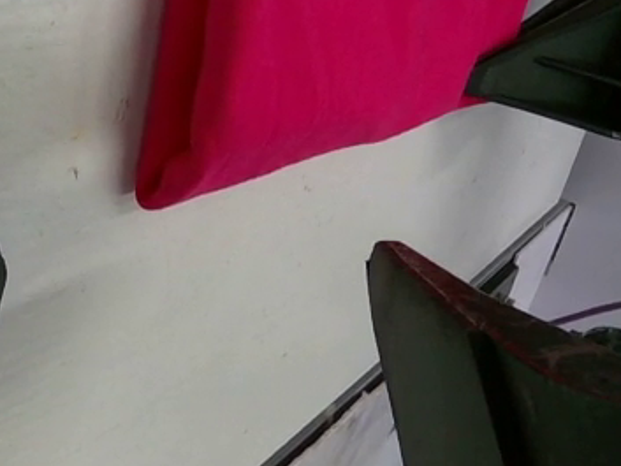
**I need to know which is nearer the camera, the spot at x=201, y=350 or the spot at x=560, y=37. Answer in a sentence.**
That would be the spot at x=201, y=350.

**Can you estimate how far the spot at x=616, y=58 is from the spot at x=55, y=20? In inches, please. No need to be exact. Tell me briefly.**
About 11 in.

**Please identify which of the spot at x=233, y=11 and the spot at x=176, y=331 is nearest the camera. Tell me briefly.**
Closer: the spot at x=233, y=11

